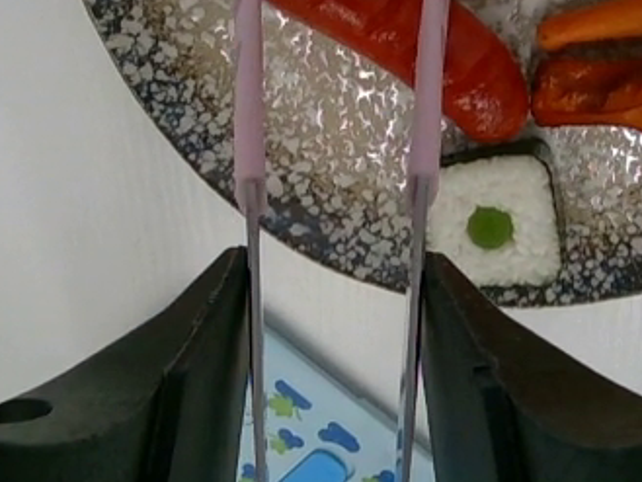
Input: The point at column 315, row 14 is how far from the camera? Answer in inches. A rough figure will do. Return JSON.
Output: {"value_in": 8}
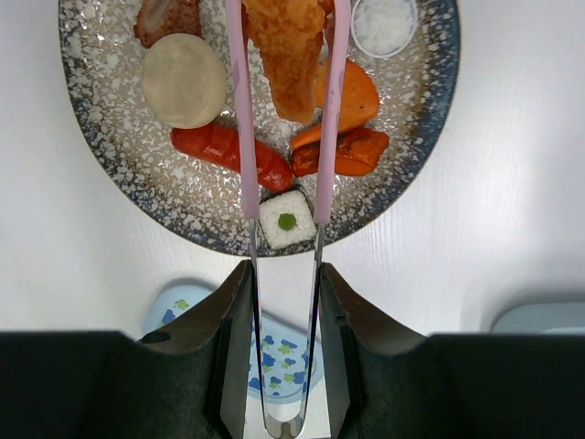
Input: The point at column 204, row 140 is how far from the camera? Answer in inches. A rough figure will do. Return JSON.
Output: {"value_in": 10}
